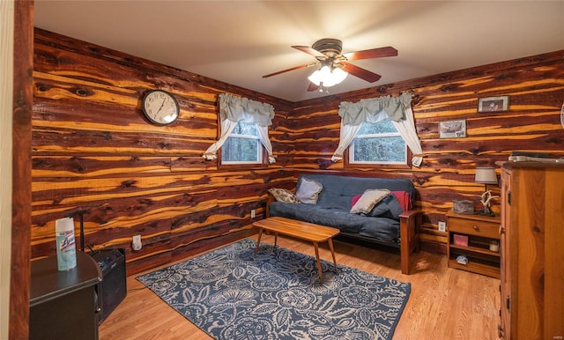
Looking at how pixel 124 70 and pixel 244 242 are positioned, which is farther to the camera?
pixel 244 242

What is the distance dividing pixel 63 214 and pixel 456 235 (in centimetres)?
395

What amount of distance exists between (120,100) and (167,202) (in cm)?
121

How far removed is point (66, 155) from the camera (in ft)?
7.24

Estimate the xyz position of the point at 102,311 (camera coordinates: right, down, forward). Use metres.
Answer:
(-1.34, 1.06, 1.84)

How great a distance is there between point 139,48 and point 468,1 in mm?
2763

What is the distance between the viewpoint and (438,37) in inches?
85.0

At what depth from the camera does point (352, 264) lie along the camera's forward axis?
2873 millimetres

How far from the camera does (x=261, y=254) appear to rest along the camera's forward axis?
3.13 meters

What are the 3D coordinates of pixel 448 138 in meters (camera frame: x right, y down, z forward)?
(2.08, -0.39, 3.08)

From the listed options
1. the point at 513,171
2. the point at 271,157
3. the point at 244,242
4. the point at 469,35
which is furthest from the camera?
the point at 271,157

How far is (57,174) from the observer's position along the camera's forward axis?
85.0 inches

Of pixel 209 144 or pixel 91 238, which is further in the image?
pixel 209 144

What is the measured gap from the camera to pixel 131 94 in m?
2.61

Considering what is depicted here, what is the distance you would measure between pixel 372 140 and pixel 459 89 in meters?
1.22

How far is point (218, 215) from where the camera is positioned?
346 cm

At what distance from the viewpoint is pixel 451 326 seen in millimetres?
1810

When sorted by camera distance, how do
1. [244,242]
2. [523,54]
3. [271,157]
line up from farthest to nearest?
[271,157] > [244,242] > [523,54]

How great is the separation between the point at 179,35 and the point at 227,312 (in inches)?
93.7

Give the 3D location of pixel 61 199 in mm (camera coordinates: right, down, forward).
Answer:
(-1958, 262, 2180)

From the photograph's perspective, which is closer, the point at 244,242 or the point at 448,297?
the point at 448,297

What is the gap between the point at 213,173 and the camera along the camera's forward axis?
11.2ft

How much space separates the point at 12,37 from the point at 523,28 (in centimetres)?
309
